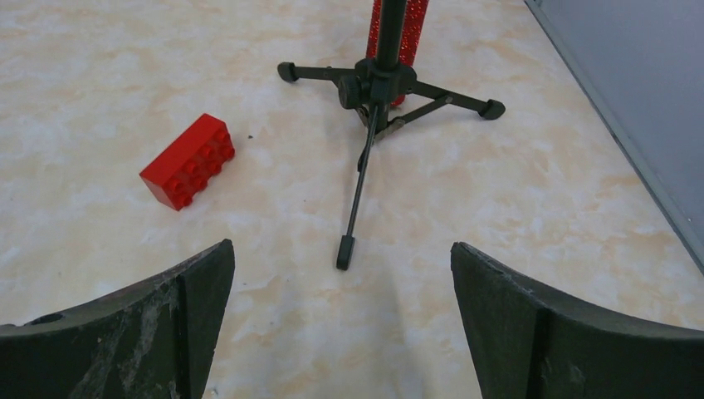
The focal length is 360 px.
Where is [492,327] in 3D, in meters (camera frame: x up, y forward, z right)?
(-0.038, 0.108, 0.042)

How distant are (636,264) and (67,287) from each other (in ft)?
1.202

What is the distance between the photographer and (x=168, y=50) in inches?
13.59

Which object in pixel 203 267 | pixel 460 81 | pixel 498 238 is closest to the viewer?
pixel 203 267

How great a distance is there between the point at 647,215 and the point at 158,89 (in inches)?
16.08

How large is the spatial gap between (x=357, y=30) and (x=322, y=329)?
30.5 centimetres

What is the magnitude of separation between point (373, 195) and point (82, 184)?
21.0cm

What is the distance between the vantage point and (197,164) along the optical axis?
0.239 metres

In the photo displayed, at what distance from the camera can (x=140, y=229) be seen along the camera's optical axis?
0.239 m

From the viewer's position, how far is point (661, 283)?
0.232 metres

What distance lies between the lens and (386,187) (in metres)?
0.266

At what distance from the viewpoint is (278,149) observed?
0.282 metres

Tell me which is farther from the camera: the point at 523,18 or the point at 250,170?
the point at 523,18

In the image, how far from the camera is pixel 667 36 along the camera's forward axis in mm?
320

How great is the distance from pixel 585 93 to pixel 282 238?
0.314 meters

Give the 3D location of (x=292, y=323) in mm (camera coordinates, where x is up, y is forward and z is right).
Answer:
(-71, 210, -35)

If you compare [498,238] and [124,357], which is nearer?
[124,357]

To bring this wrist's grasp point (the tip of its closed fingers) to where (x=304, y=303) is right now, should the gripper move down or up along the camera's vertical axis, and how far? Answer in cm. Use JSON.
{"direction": "down", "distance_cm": 4.1}

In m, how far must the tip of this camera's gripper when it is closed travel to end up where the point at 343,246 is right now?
0.076

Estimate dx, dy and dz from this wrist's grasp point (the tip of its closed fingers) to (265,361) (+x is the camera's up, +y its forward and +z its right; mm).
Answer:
(-68, 49, -44)

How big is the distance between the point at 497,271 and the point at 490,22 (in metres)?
0.375

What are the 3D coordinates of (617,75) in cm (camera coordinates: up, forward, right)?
(13.3, 37.2, 27.8)

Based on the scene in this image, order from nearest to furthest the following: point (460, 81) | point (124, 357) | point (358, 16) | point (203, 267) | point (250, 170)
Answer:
point (124, 357)
point (203, 267)
point (250, 170)
point (460, 81)
point (358, 16)

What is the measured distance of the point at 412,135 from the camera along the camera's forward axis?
296 millimetres

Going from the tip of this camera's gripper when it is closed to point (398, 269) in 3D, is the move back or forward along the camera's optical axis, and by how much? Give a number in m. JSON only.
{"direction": "forward", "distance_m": 0.082}

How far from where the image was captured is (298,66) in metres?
0.308

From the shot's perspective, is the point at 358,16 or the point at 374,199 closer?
the point at 374,199
